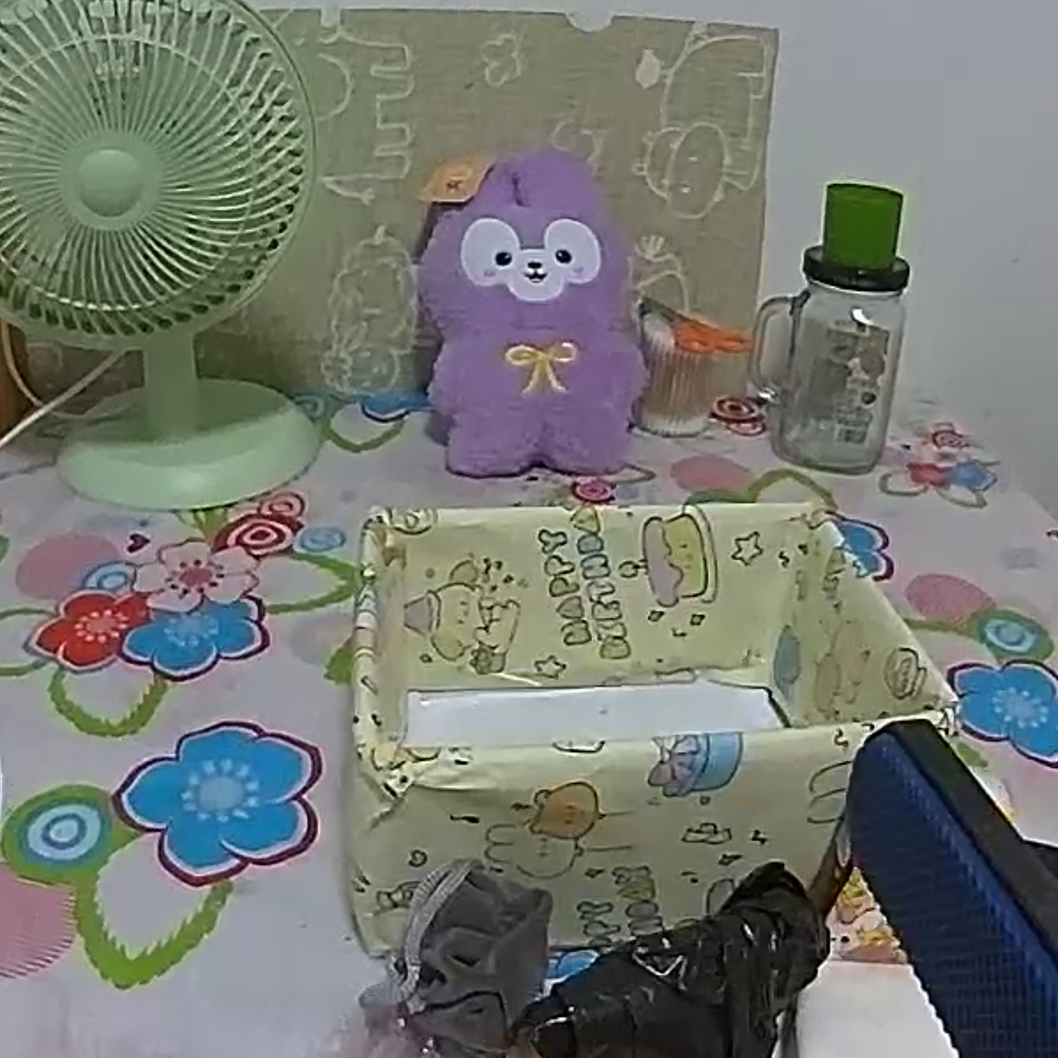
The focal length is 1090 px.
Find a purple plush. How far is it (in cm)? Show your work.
Pixel: (530, 271)
Opposite edges: (437, 325), (632, 305)
Apparent span = √((632 - 437)² + (325 - 305)²) = 196 px
Real span ≈ 12.8 cm
Distance from the camera = focal length × real span / apparent span = 1090 × 12.8 / 196 = 71.2 cm
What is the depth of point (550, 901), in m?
0.300
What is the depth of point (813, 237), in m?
0.780
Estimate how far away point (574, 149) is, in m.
0.755
